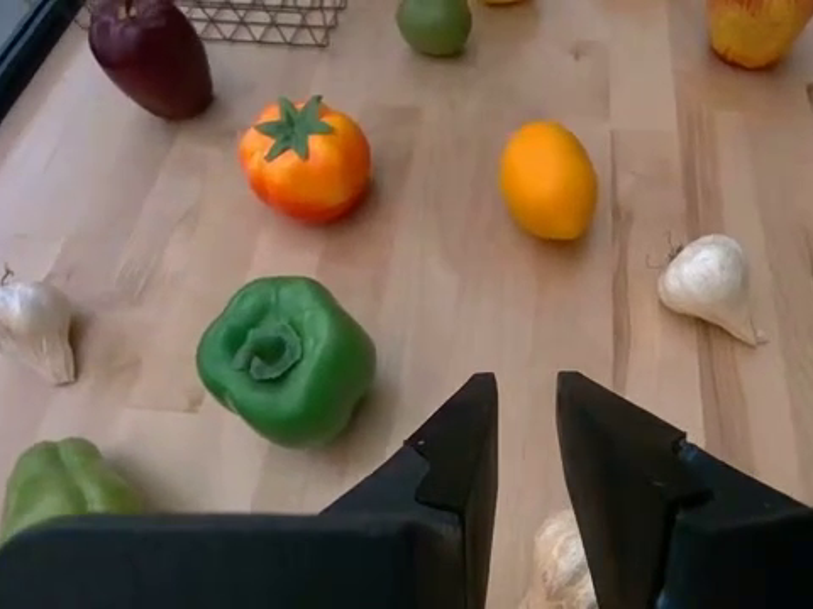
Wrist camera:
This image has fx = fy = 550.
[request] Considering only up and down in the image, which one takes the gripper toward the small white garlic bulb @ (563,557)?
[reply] down
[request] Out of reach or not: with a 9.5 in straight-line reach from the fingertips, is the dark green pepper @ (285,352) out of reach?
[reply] no
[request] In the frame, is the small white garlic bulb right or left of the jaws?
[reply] right
